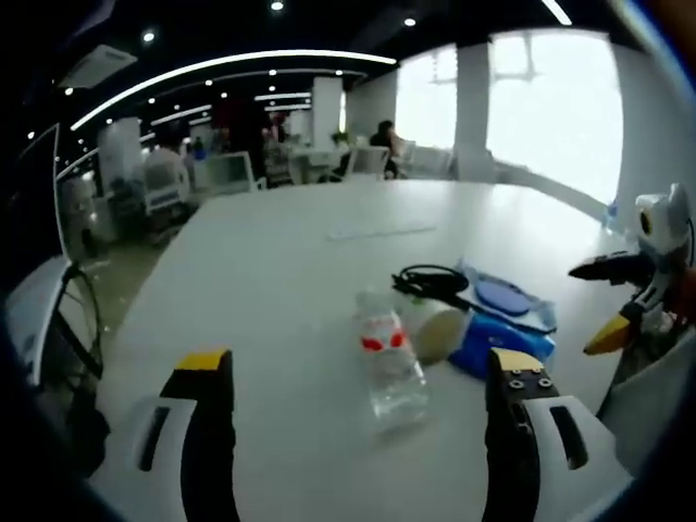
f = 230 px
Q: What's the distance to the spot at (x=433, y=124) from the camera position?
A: 311.4 cm, roughly.
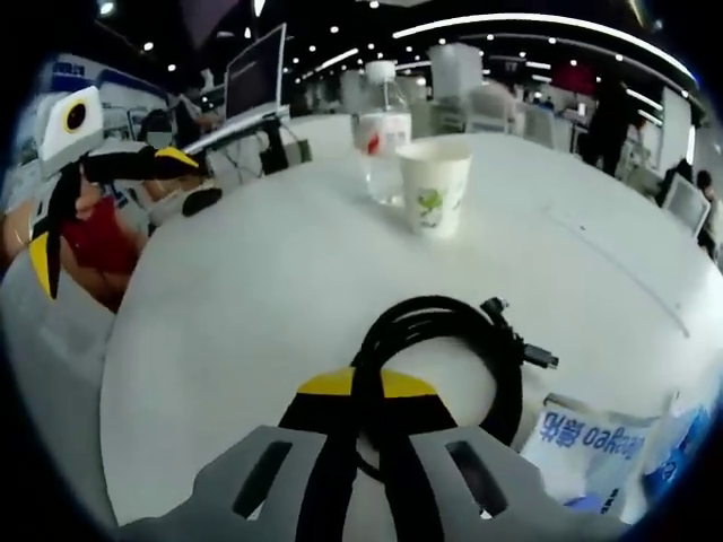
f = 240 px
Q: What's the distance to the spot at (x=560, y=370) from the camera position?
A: 10.4 cm, roughly.
